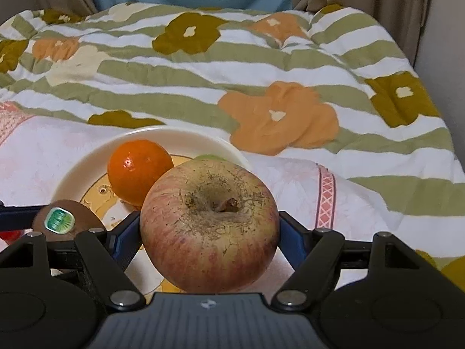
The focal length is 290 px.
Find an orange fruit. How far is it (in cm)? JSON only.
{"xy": [138, 162], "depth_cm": 24.0}
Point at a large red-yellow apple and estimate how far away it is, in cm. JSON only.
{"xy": [208, 219], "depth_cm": 10.8}
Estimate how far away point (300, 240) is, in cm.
10.0
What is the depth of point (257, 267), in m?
0.105
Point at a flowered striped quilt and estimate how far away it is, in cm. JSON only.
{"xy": [324, 89], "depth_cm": 64.3}
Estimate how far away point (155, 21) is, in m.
1.015
